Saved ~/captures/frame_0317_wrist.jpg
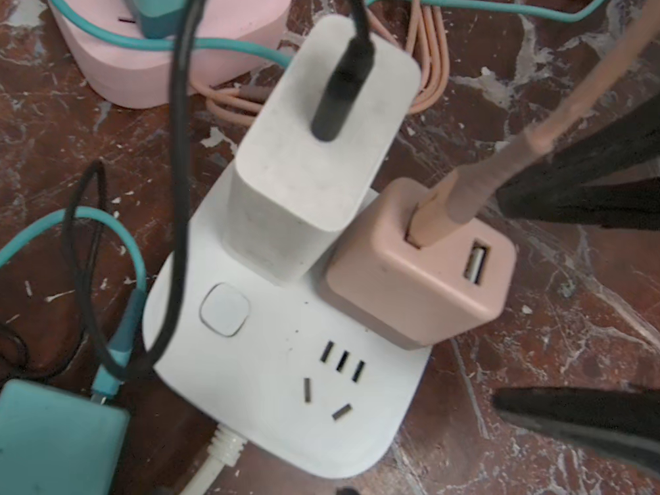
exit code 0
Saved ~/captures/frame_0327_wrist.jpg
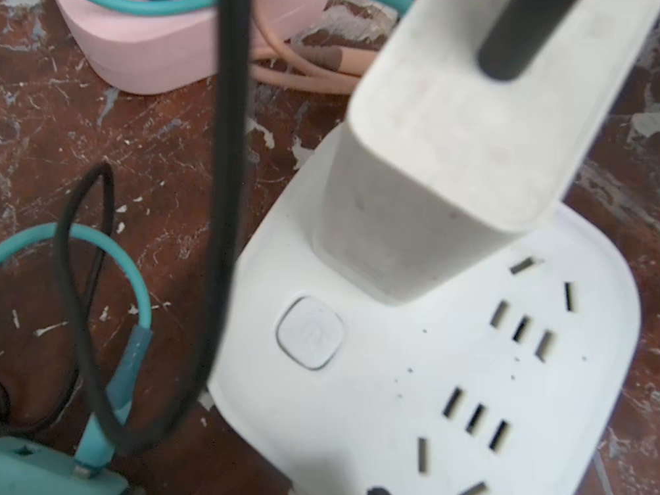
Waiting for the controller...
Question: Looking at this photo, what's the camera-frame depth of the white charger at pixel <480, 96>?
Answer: Close to 6.9 centimetres.

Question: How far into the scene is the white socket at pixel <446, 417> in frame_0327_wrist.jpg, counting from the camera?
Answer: The depth is 11.4 centimetres.

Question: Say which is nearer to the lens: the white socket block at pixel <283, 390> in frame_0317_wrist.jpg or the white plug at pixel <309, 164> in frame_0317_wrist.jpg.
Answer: Going with the white plug.

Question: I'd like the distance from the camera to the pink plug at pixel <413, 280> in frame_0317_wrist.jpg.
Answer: 12.1 centimetres.

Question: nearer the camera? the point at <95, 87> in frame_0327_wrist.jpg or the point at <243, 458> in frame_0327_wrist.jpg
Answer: It looks like the point at <243, 458> in frame_0327_wrist.jpg is nearer.

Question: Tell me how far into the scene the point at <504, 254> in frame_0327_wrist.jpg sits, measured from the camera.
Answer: The depth is 12.7 centimetres.

